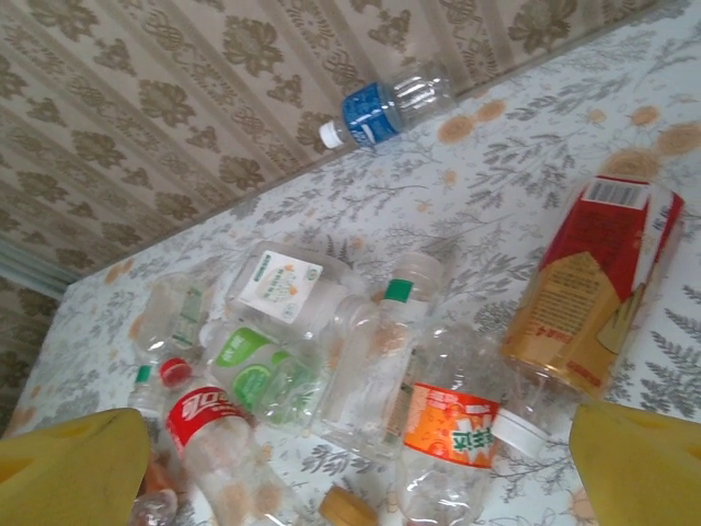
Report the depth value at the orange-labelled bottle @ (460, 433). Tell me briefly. Maybe 25.9 cm.
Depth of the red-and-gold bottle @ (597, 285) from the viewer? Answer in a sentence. It's roughly 24.7 cm from the lens.
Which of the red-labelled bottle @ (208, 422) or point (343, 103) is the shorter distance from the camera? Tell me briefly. Looks like the red-labelled bottle @ (208, 422).
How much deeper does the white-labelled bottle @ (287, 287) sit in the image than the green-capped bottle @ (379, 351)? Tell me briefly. Something like 8.2 cm.
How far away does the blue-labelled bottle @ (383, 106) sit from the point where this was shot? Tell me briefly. Somewhere near 46.9 cm.
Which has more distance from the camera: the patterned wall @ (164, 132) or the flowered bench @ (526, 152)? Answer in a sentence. The patterned wall lies farther out.
